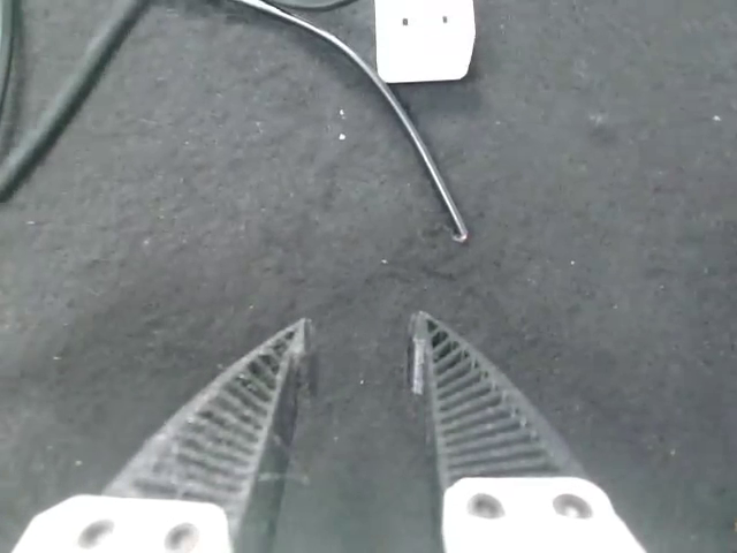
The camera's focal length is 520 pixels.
Input: What distance separates the surface at (x=264, y=115) from the camera, in centimeters? Tell me briefly.
Output: 17.8 cm, roughly.
Input: Work out how far the white socket at (x=425, y=36) is from the camera's viewpoint. In centimeters, please. Tell me briefly.
Output: Somewhere near 16.2 cm.
Input: Measure the straight-line distance from the surface at (x=395, y=234) to the surface at (x=620, y=22). In centimeters, please. Answer in a sentence.
Output: The distance is about 10.7 cm.
Input: How distant is the white socket at (x=425, y=36) from the surface at (x=264, y=115), in centimeters? Tell me briefly.
Output: approx 5.9 cm
Input: What's the length of the vector from the surface at (x=431, y=254) to the surface at (x=349, y=376), in centimeters? Tell me briefly.
Output: Approximately 4.6 cm.
Input: distance the surface at (x=525, y=248) and the surface at (x=71, y=448)
In centimeters, please. Tell me briefly.
Output: Straight line: 15.3 cm.
Input: Tell me if the surface at (x=395, y=234) is nearer to the camera than 30 cm. Return a boolean.
Output: True
